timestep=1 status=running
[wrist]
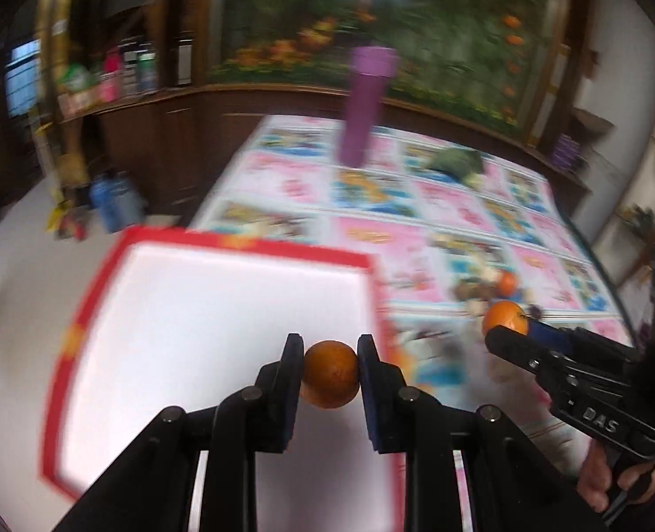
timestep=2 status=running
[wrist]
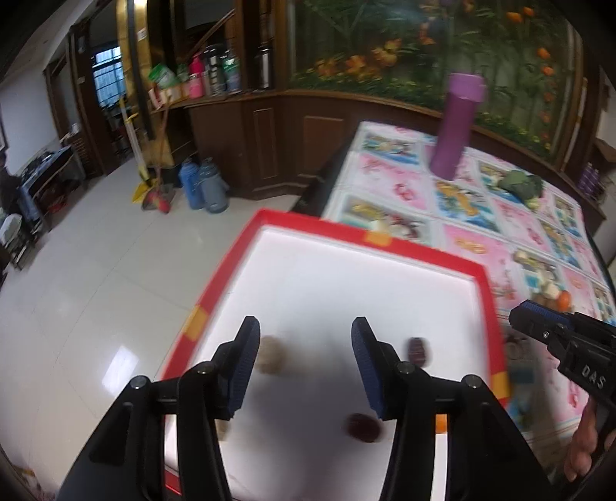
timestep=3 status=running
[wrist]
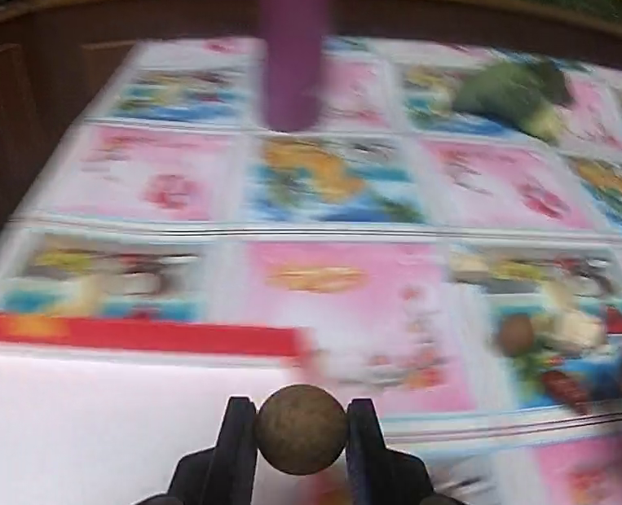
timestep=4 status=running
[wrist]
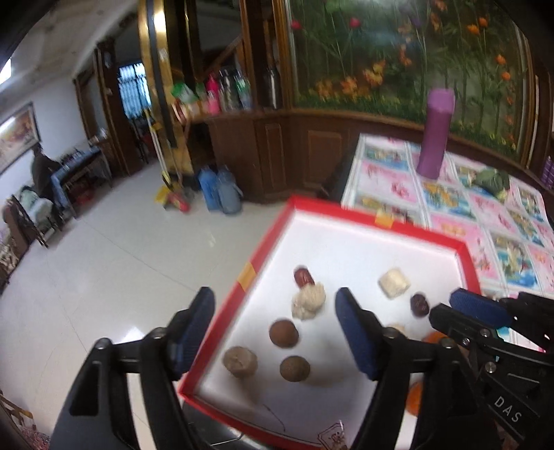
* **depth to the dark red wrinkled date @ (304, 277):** 20.2 cm
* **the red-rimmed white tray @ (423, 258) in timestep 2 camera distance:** 23.2 cm
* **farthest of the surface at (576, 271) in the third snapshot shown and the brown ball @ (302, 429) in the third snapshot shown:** the surface at (576, 271) in the third snapshot shown
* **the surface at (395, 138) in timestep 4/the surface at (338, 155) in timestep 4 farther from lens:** the surface at (338, 155) in timestep 4
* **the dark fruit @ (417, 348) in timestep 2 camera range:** 16.4 cm
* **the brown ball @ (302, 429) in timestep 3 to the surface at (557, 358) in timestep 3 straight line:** 20.9 cm
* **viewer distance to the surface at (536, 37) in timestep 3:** 119.7 cm
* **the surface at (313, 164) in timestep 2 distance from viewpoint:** 144.8 cm
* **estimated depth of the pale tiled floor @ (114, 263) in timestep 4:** 136.4 cm
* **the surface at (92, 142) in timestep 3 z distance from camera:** 40.0 cm
